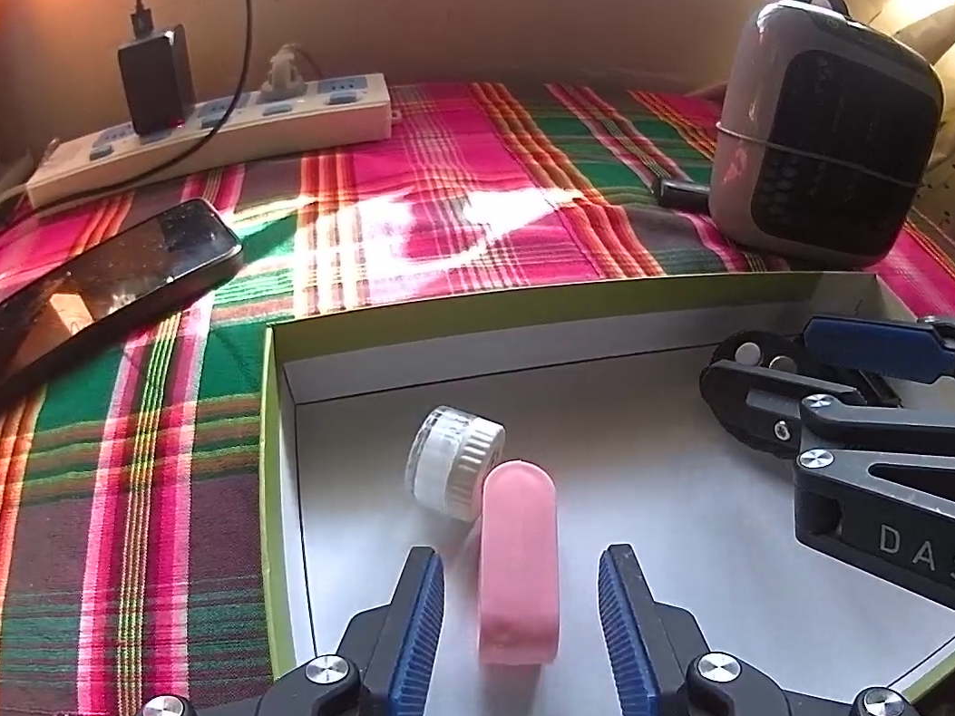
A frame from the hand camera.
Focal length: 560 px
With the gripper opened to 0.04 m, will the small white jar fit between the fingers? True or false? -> true
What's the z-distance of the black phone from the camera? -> Approximately 0.179 m.
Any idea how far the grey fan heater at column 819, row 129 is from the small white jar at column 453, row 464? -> About 0.219 m apart.
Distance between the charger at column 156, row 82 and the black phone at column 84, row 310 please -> Looks like 0.175 m.
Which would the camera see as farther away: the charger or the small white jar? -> I'd go with the charger.
